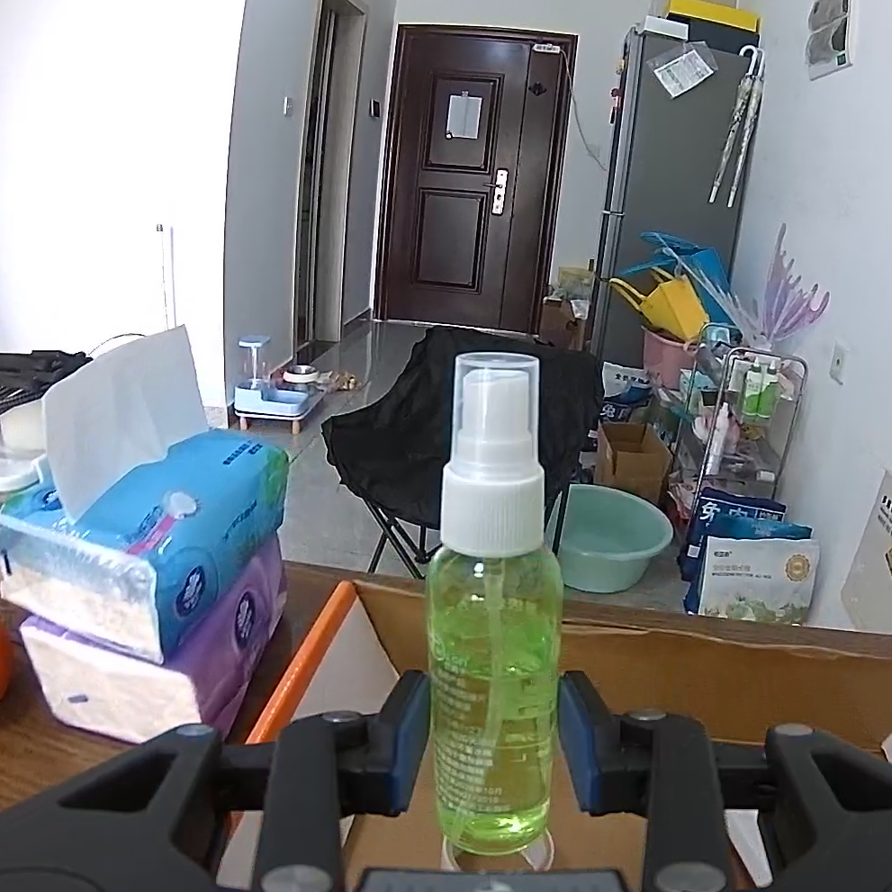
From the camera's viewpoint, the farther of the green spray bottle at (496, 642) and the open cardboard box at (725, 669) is the open cardboard box.
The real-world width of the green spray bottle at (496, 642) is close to 2.9 centimeters.
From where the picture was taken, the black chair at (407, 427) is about 154.4 centimeters away.
